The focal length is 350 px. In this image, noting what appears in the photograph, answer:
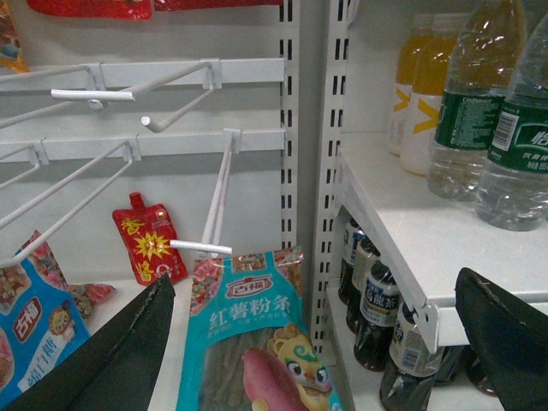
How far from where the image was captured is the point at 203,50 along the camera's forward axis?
45.8 centimetres

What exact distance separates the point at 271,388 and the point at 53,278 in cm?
27.6

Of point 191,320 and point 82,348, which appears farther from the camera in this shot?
point 191,320

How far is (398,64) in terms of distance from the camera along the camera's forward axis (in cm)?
47.2

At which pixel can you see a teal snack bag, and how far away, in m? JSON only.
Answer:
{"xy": [258, 343], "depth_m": 0.448}

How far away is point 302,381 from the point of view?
16.13 inches

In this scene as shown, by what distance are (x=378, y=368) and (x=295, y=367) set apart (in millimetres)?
166

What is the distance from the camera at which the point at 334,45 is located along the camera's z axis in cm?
48.4

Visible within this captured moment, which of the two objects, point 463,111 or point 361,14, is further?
point 361,14

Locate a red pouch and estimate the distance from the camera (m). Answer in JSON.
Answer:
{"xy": [148, 248], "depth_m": 0.589}

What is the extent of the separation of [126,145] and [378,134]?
0.380 m

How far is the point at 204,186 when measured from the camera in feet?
1.855

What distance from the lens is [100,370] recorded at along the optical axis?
0.065m

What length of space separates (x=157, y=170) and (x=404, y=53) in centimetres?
39.6

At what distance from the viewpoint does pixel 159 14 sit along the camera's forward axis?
1.414 ft

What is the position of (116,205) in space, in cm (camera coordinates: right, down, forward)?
(-27.7, -1.3, 56.7)

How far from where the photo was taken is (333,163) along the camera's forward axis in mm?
574

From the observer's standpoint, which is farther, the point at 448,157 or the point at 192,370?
the point at 192,370

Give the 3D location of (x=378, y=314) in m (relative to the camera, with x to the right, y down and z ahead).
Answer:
(0.130, 0.139, 0.470)
